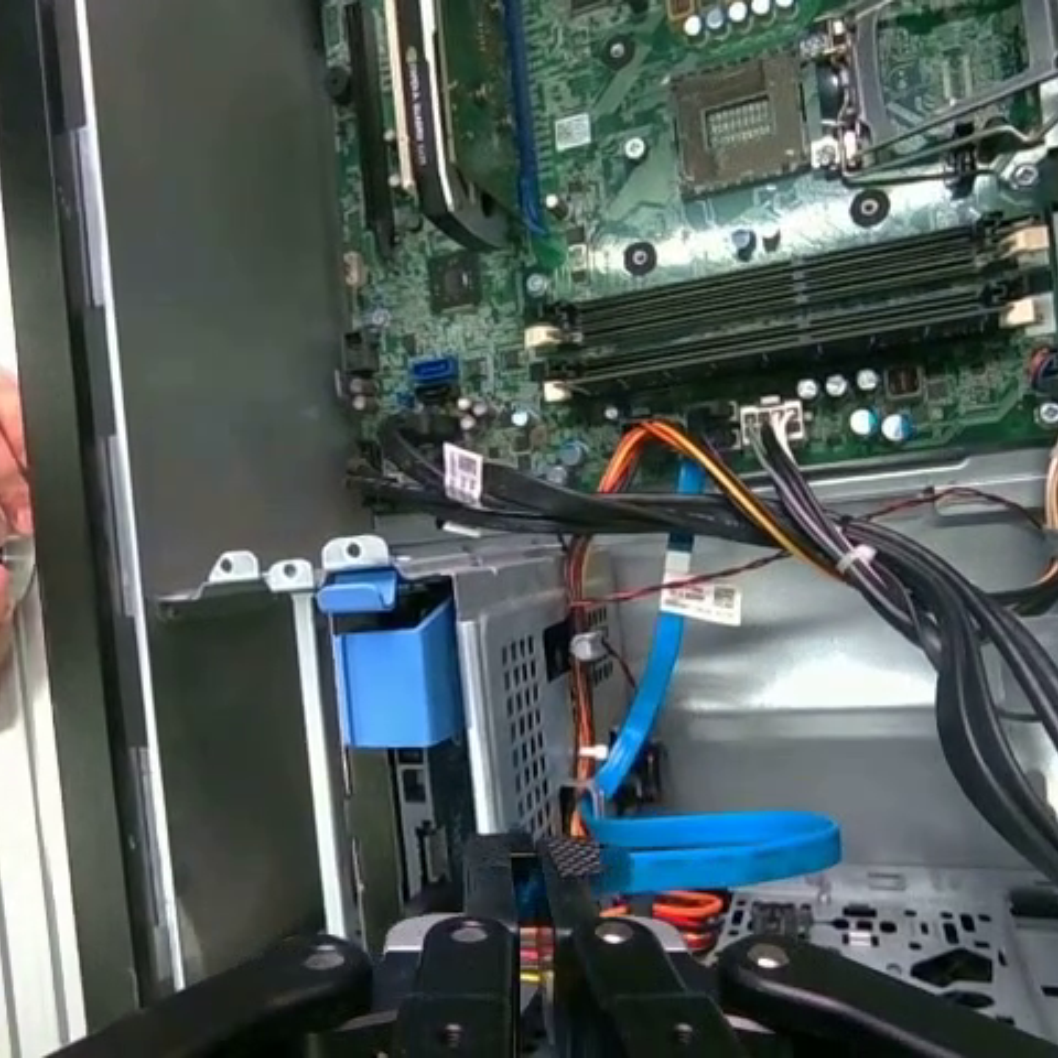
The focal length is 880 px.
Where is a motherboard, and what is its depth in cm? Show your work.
Pixel: (704, 214)
Opposite edges: (347, 243), (1050, 243)
Size in pixels = 1050 - 347 = 703 px
True size: about 24.5 cm
Distance from the camera = focal length * true size / size in pixels = 880 * 24.5 / 703 = 30.7 cm
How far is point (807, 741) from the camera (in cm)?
31.1
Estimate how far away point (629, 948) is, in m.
0.110
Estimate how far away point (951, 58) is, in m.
0.269
